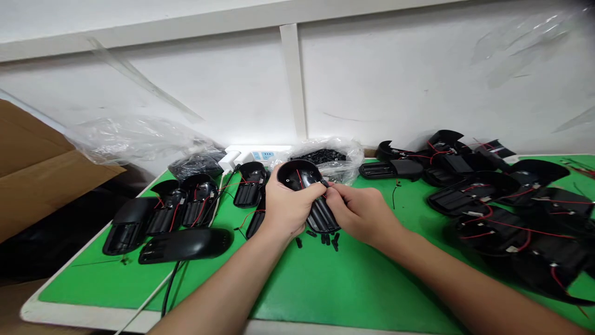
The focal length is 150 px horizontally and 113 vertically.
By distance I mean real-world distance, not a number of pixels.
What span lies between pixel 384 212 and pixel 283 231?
127 millimetres

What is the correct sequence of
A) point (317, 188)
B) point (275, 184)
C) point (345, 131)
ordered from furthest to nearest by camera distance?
point (345, 131)
point (275, 184)
point (317, 188)

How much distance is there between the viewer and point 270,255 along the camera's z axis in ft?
0.58

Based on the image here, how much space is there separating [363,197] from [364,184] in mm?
173

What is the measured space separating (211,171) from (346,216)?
1.104ft

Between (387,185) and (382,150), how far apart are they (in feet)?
0.35

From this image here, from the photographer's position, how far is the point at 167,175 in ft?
1.39

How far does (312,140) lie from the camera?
0.36 metres

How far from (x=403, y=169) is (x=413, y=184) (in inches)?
2.53

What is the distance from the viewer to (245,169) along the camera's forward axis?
354 millimetres

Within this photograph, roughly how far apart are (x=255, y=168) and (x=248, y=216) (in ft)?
0.49

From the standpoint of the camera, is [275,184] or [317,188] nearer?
[317,188]

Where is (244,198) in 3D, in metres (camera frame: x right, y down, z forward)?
(-0.116, 0.084, 0.302)

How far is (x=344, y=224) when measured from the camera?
0.17 m

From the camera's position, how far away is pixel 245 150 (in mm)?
398

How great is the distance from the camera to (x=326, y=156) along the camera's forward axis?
385 mm

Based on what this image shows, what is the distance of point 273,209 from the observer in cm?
19.0

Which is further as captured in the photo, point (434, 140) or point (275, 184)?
point (434, 140)

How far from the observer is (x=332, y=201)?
0.18 metres

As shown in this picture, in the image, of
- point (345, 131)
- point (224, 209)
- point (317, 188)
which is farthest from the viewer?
point (345, 131)

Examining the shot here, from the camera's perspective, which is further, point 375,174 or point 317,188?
point 375,174

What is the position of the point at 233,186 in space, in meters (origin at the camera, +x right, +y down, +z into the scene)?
(-0.165, 0.062, 0.359)

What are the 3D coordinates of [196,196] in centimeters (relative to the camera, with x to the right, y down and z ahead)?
(-23.7, 8.6, 33.2)
